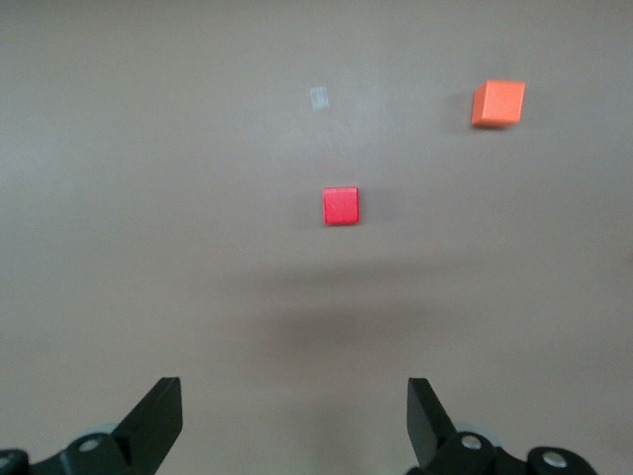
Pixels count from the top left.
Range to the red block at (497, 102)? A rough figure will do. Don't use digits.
Fifty centimetres
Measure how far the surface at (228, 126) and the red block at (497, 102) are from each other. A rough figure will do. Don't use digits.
Thirty-eight centimetres
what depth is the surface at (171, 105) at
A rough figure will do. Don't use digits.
Fifty-eight centimetres
